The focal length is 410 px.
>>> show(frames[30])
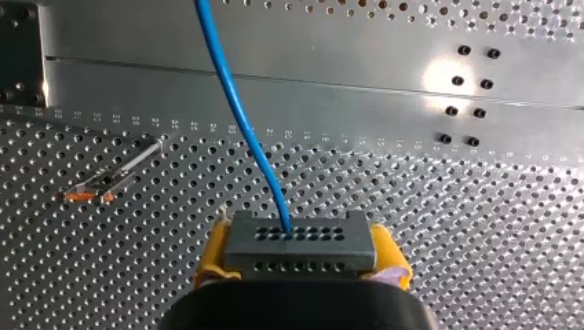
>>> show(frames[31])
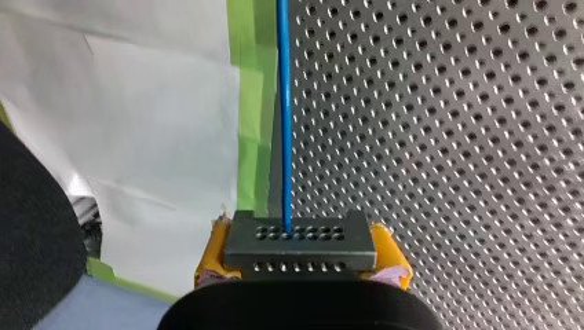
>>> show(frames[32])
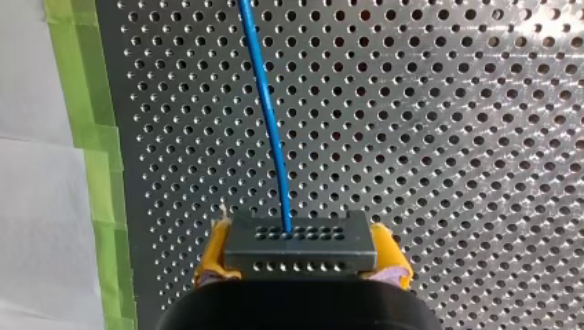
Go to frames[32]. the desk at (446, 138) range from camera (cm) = 35.9
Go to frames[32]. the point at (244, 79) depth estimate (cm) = 36.8
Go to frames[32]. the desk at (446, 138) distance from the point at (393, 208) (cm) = 8.0
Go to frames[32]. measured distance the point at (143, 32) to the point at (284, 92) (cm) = 13.5
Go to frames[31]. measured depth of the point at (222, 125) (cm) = 47.9
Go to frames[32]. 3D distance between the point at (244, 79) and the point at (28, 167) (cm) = 26.3
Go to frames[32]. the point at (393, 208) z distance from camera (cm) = 39.0
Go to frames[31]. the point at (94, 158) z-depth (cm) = 60.7
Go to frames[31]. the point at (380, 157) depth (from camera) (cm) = 43.3
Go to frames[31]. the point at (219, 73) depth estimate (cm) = 44.0
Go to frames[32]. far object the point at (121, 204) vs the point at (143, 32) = point at (121, 204)
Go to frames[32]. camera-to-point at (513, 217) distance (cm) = 37.5
